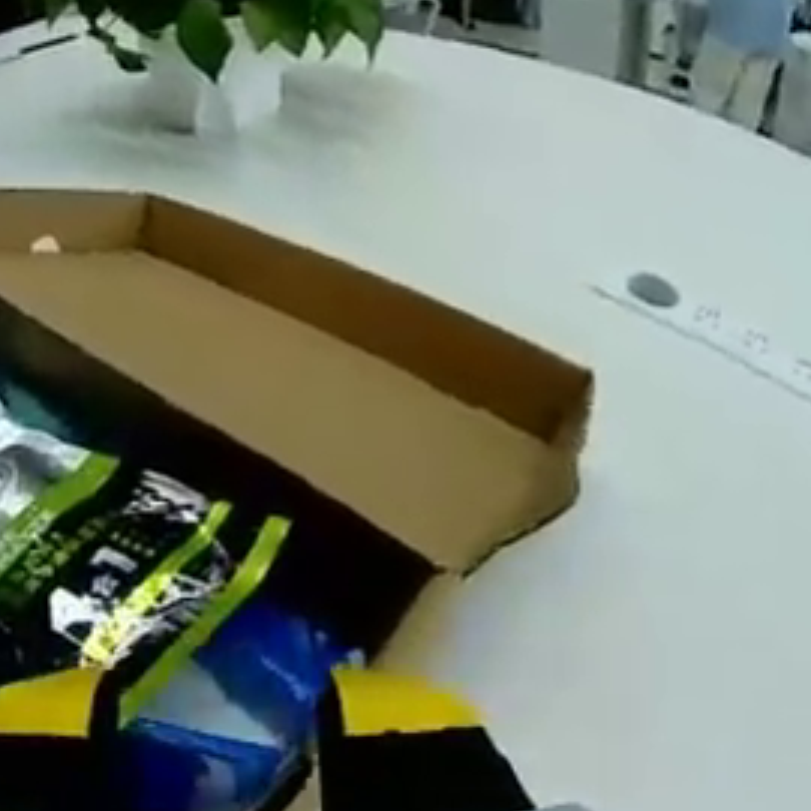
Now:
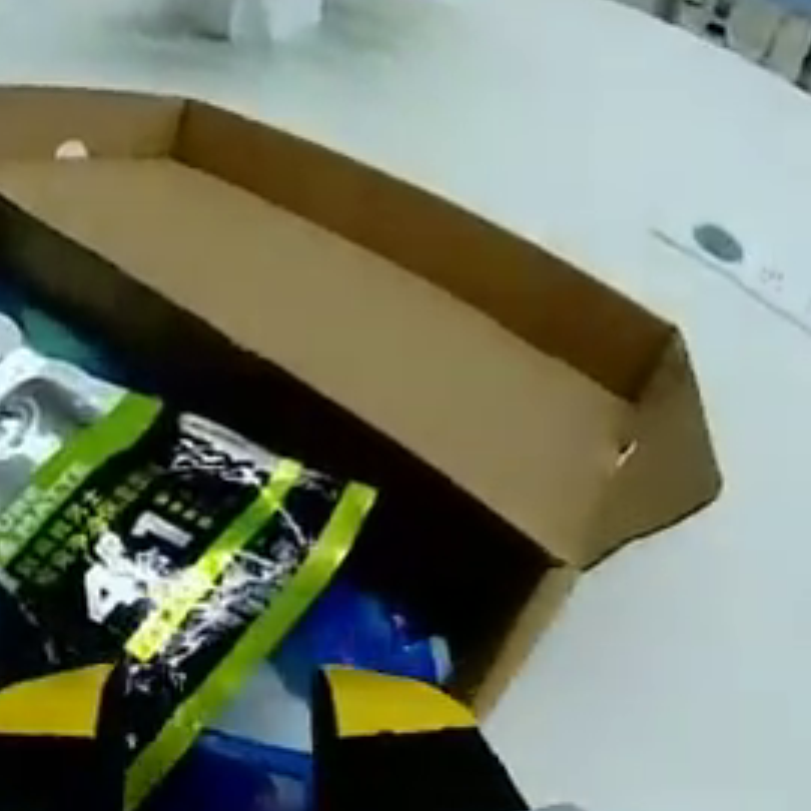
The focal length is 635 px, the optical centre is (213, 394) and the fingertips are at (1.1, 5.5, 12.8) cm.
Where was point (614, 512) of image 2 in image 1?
[500, 527]
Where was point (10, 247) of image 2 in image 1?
out of view
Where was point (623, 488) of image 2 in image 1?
[517, 509]
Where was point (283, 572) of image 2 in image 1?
[213, 589]
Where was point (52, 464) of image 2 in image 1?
[26, 513]
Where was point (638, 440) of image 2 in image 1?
[542, 470]
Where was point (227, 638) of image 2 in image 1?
[163, 642]
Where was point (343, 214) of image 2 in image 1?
[288, 295]
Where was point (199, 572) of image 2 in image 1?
[143, 591]
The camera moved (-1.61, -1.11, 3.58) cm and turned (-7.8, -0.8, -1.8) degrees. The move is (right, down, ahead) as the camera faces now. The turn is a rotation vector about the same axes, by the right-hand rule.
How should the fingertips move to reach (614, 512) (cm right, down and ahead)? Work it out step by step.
Match in image 1: (500, 527)
Lens distortion: too large to triangulate
Depth ~ 13.7 cm
Right of the camera ~ 10.3 cm
Down from the camera ~ 3.0 cm
Offset = (right, down, depth) - fingertips = (10.3, 3.0, 13.7) - (1.1, 5.5, 12.8) = (9.2, -2.5, 0.9) cm
Would the fingertips close on that exact spot? no
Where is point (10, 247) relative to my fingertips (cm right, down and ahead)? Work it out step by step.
Match in image 1: out of view, so can't triangulate
Depth ~ 25.6 cm
Right of the camera ~ -8.7 cm
Down from the camera ~ -6.2 cm
Offset = (right, down, depth) - fingertips = (-8.7, -6.2, 25.6) - (1.1, 5.5, 12.8) = (-9.8, -11.7, 12.8) cm
Would the fingertips close on that exact spot? no
